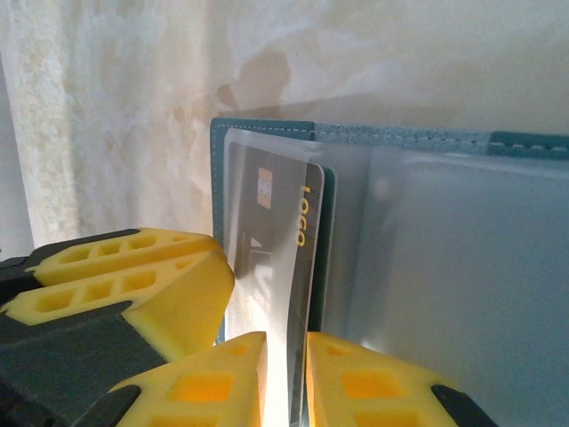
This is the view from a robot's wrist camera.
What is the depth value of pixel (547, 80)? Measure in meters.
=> About 0.064 m from the camera.
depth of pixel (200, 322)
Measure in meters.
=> 0.110 m or so.
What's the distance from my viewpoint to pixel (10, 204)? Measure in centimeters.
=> Roughly 52.8 cm from the viewpoint.
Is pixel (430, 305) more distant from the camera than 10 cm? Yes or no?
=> No.
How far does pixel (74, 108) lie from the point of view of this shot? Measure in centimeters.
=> Depth: 27.2 cm.
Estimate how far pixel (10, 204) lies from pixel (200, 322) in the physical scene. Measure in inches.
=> About 22.7 in.
